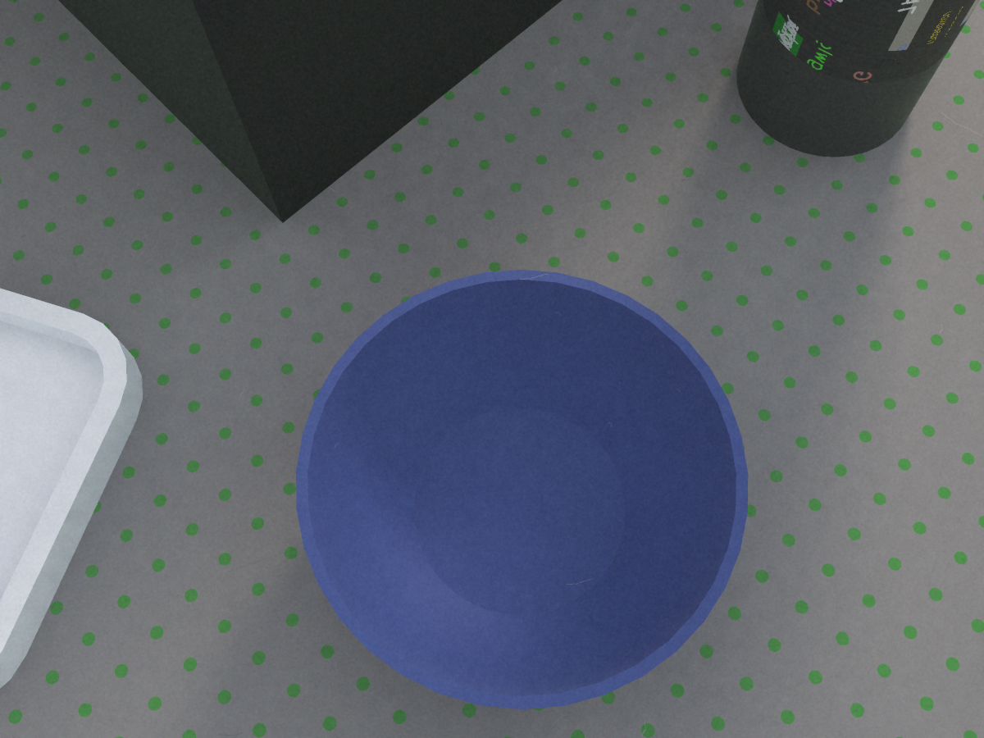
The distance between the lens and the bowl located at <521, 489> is 30.4 centimetres.
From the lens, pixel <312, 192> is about 34.2 centimetres away.
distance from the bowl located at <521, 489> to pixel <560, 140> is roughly 12.2 centimetres
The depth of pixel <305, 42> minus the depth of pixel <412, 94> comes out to -5.9 centimetres.
